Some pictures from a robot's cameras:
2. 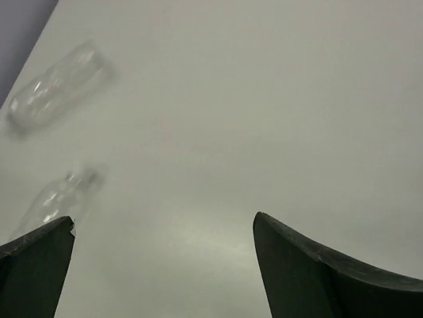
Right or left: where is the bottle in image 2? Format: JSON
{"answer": "left"}
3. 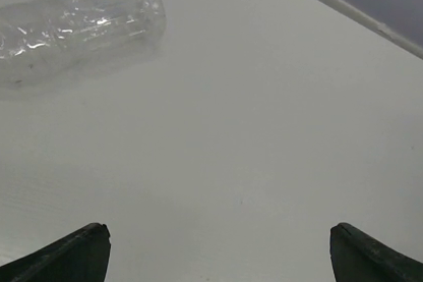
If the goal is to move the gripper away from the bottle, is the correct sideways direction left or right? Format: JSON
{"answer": "right"}
